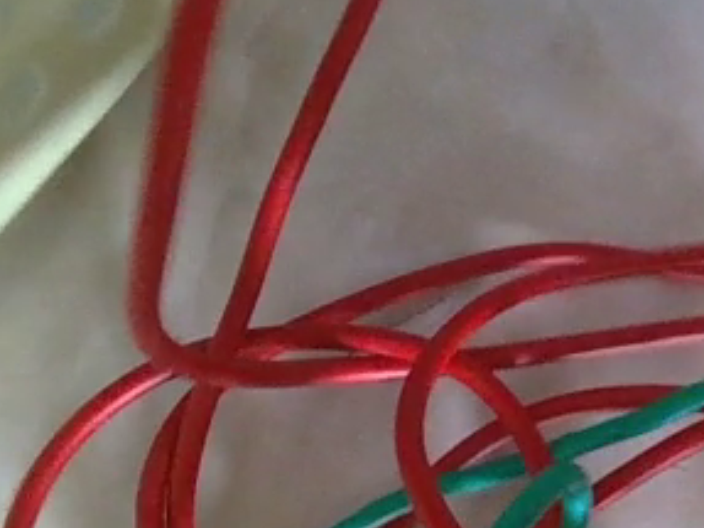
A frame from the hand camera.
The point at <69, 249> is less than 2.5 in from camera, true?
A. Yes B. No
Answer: B.
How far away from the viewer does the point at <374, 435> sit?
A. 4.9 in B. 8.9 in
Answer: A.
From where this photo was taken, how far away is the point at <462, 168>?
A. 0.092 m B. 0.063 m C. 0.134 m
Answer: C.
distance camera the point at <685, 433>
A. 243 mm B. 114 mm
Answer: B.
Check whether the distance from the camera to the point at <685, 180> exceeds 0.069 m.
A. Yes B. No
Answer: A.
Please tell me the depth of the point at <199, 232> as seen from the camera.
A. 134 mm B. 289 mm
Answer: A.
